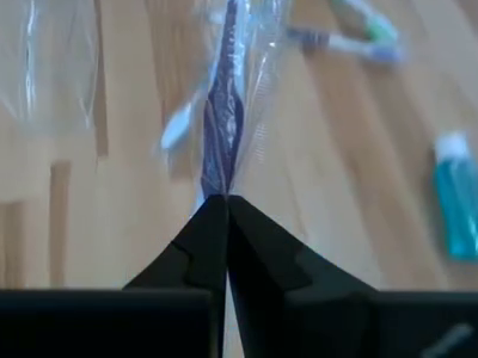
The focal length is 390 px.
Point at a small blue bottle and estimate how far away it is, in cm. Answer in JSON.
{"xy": [471, 236], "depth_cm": 25.9}
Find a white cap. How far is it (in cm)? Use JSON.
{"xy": [453, 142], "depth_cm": 28.9}
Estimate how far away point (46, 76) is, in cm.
33.0
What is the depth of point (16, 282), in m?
0.252
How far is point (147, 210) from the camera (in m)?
0.278
